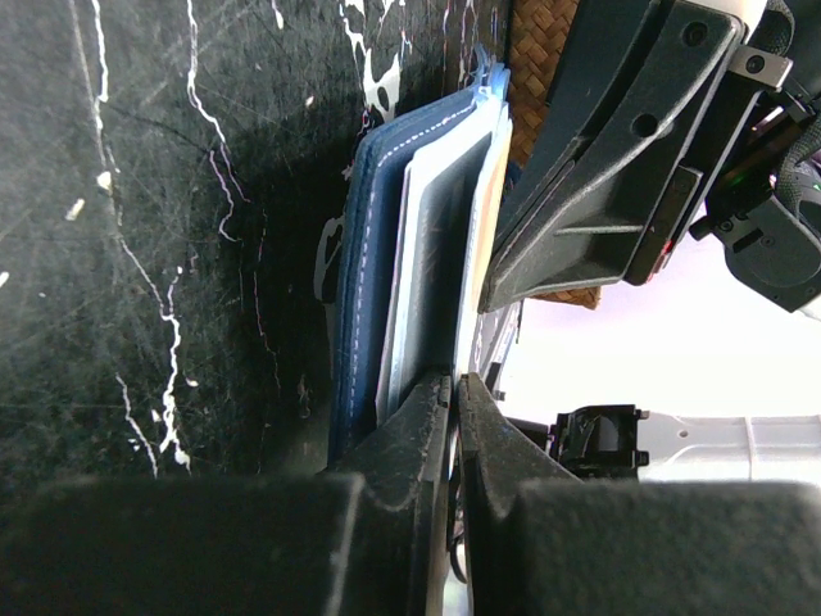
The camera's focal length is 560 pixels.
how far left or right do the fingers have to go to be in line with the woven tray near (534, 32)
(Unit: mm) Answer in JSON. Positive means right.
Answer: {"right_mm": 44}
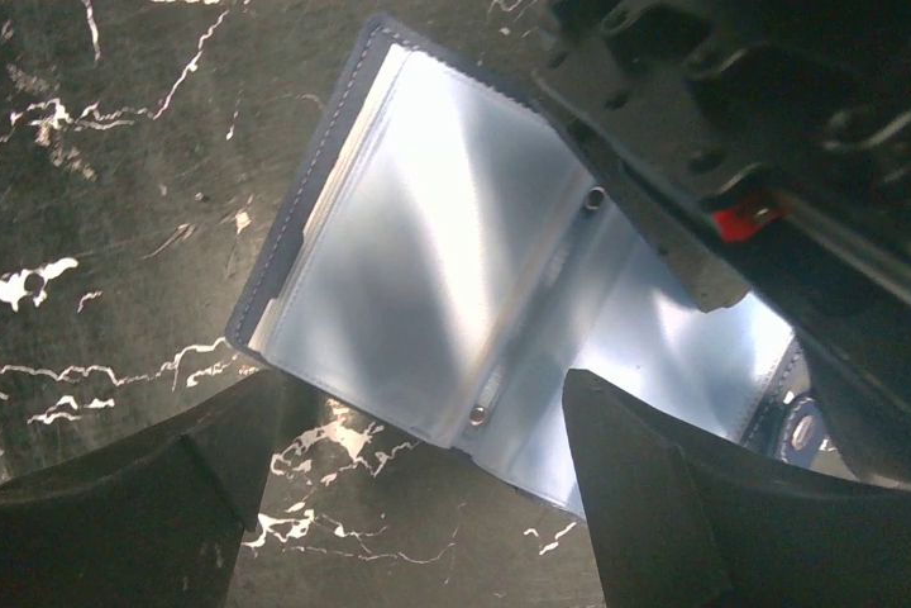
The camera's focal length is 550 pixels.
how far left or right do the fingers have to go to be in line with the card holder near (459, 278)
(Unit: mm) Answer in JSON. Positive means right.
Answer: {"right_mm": 18}
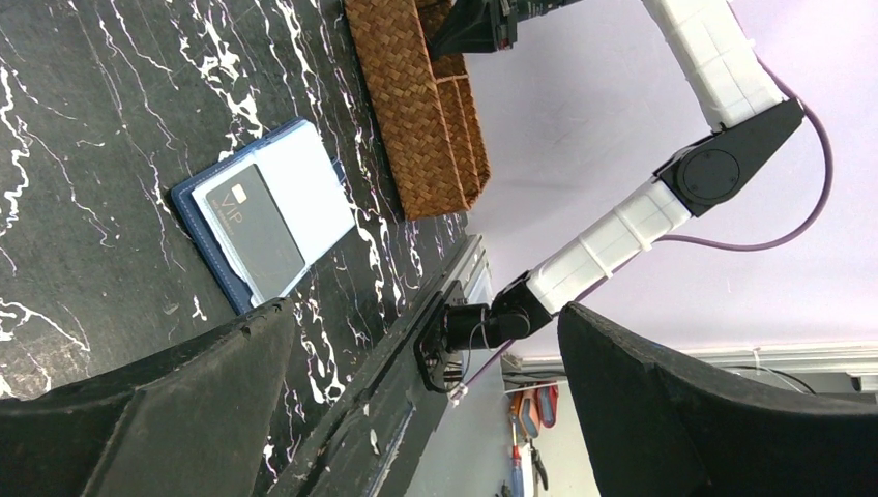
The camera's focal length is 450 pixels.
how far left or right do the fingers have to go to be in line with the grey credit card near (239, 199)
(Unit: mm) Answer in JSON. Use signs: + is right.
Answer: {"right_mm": -122}
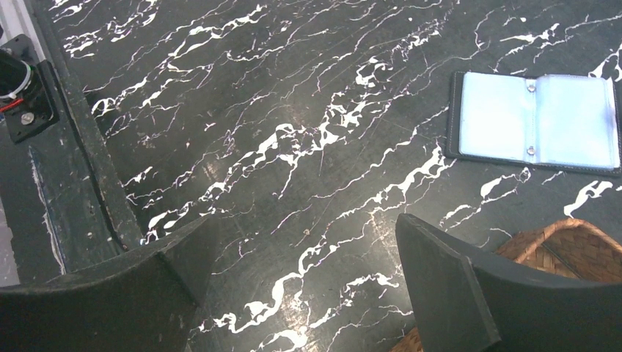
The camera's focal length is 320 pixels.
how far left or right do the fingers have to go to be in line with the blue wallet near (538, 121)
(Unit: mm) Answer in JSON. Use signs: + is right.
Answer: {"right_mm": 239}
